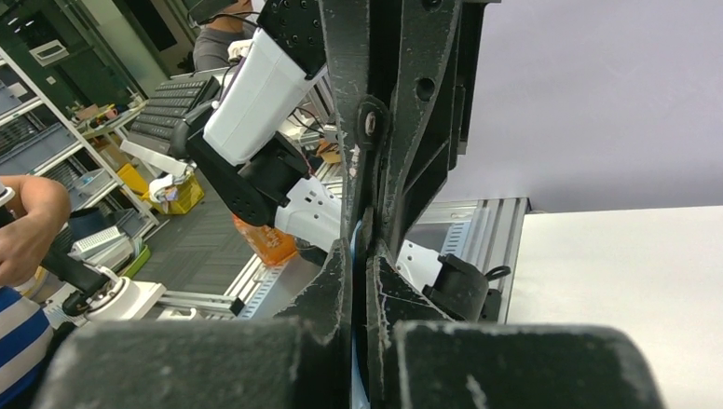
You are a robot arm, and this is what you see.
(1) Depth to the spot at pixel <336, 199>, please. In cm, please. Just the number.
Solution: 47.8
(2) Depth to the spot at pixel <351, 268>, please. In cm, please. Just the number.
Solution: 11.3
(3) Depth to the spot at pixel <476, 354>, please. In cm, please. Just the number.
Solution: 3.2
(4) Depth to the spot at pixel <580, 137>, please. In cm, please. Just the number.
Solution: 60.3
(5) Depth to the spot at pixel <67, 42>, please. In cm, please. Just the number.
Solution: 441.3
